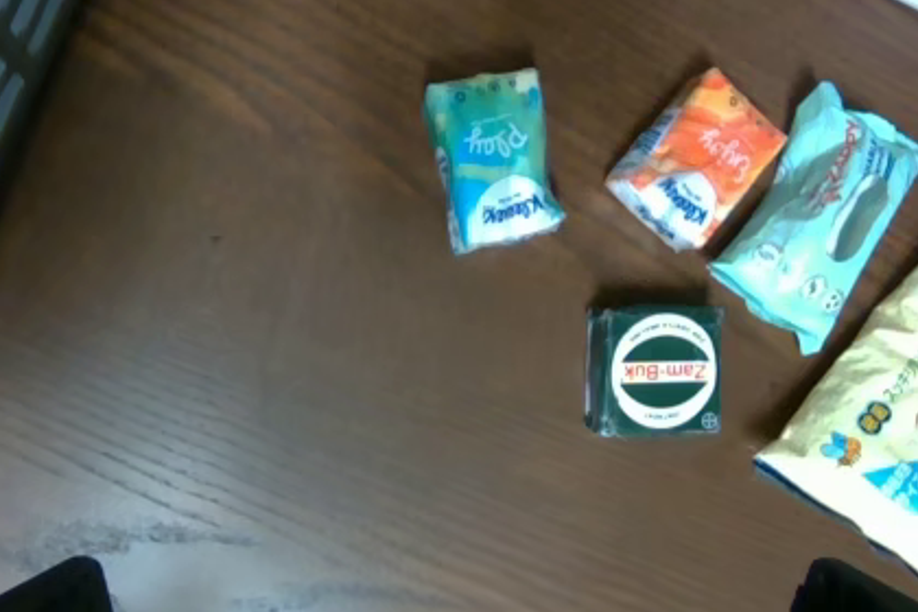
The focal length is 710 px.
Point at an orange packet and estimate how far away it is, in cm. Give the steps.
Position in the image: (691, 165)
Endpoints: (646, 221), (746, 100)
Apparent size = sqrt((746 - 646)**2 + (221 - 100)**2) = 157 px
Real size ~ 7.4 cm
Distance = focal length * real size / apparent size = 710 * 7.4 / 157 = 33.5 cm
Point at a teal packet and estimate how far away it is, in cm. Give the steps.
Position in the image: (794, 261)
Endpoints: (759, 318), (873, 114)
Apparent size = sqrt((873 - 759)**2 + (318 - 114)**2) = 234 px
Real size ~ 11.7 cm
Distance = focal length * real size / apparent size = 710 * 11.7 / 234 = 35.5 cm
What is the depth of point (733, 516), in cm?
38.3
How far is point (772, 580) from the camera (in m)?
0.390
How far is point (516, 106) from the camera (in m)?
0.313
